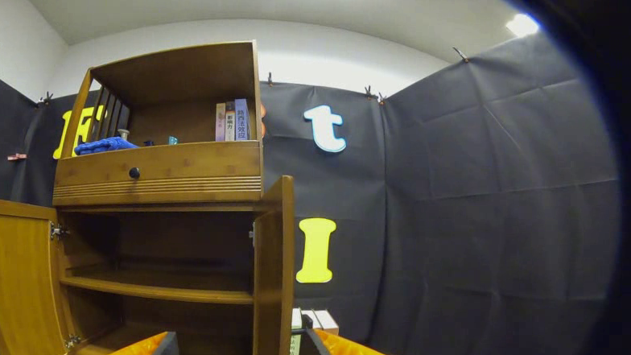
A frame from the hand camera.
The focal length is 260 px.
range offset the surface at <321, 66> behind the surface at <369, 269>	35cm
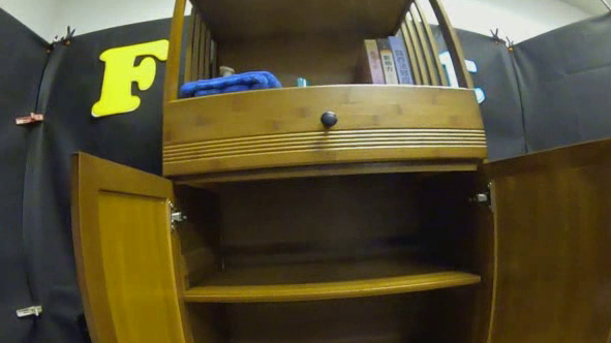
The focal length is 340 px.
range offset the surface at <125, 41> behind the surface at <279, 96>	49cm
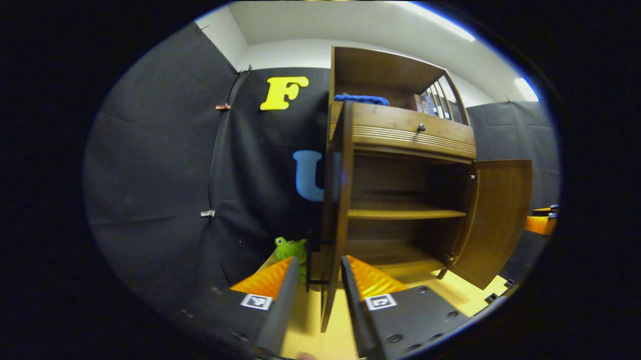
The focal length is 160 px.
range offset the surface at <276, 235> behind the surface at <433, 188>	24cm
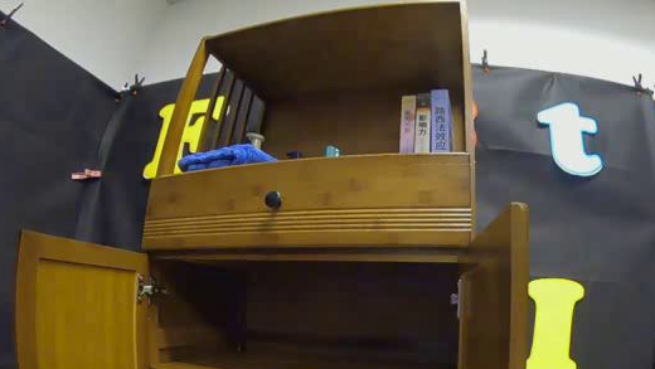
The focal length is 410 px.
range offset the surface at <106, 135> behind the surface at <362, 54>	47cm
